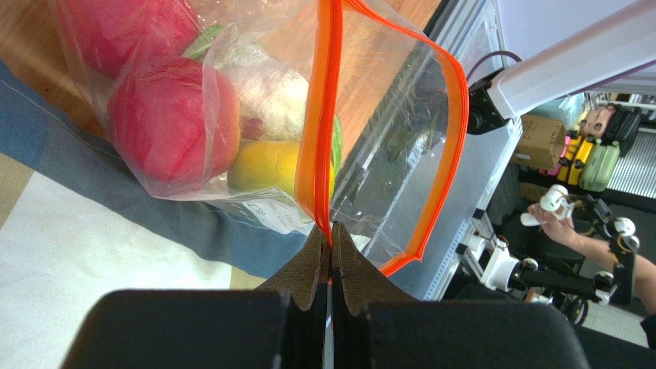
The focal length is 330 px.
Operator: How far does the point at (141, 293) lie from the point of view of this shot? Tell me briefly.
Robot: 33 mm, roughly.
Operator: Could you estimate how far the zip-top bag at (385, 138) is from the camera? Answer in a sentence.
Robot: It's roughly 526 mm from the lens.
Operator: The point at (618, 68) — depth? Answer in a sentence.
Robot: That's 337 mm.
Operator: Which lies at the greater depth: the point at (507, 291) or the point at (589, 163)? Answer in a sentence.
Robot: The point at (589, 163) is further.
